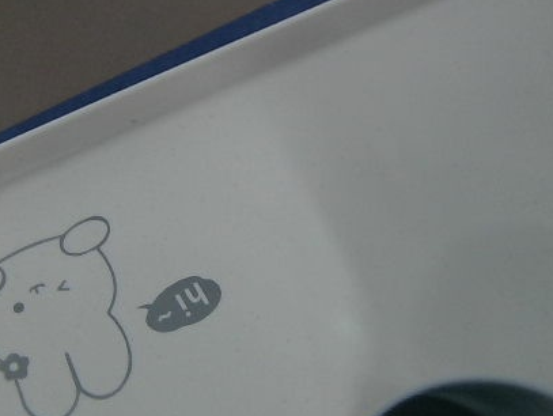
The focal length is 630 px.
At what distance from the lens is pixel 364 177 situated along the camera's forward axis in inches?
9.27

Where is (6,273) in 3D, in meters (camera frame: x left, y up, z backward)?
(0.100, -0.024, -0.234)

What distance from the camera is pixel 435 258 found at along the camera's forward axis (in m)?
0.229

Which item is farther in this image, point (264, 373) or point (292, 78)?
point (292, 78)

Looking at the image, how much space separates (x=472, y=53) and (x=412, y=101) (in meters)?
0.030

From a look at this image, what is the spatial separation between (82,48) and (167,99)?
0.044 metres

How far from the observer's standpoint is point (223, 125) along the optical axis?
0.242 meters

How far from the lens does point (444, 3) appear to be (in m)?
0.247

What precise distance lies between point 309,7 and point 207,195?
8.6 centimetres

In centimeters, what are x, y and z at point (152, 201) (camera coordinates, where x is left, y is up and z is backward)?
(4.6, 0.2, -23.7)

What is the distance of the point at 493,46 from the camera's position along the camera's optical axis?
0.243 metres

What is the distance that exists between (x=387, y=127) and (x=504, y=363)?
0.308 ft

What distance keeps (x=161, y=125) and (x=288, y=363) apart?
0.101m

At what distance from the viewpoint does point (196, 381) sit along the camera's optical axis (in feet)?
0.736

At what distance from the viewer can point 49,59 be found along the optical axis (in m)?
0.251

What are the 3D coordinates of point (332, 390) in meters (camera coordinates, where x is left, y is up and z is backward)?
(-0.019, -0.063, -0.222)

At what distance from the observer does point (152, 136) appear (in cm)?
24.2

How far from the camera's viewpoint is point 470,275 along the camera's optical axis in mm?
227
